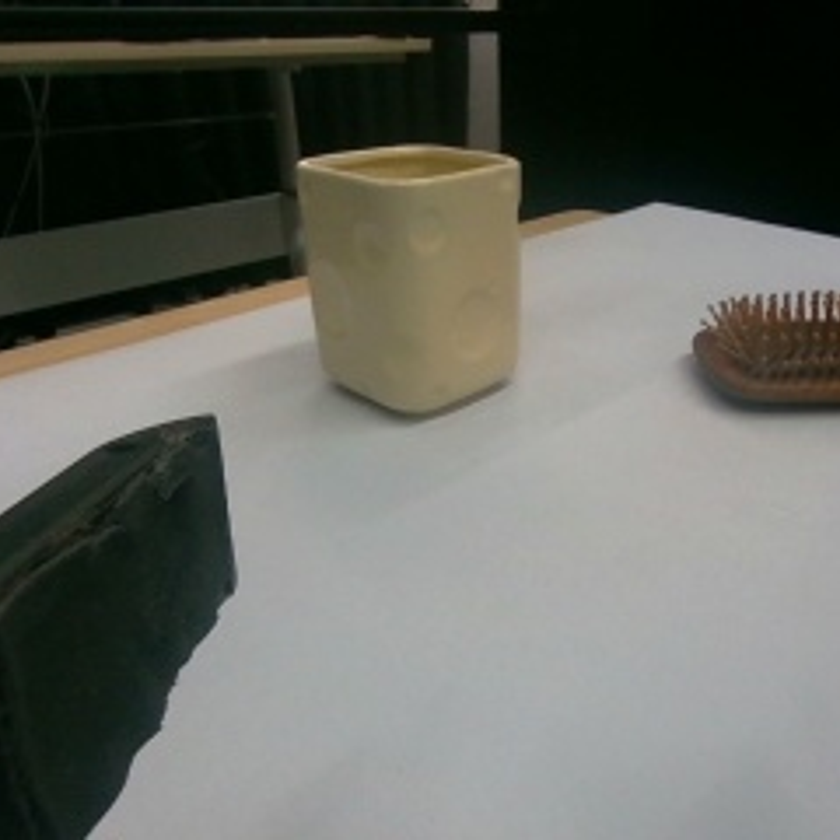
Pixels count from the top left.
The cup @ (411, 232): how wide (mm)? 98 mm.
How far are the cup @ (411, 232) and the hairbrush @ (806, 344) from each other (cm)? 20.6 cm.
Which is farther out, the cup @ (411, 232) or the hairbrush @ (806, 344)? The hairbrush.
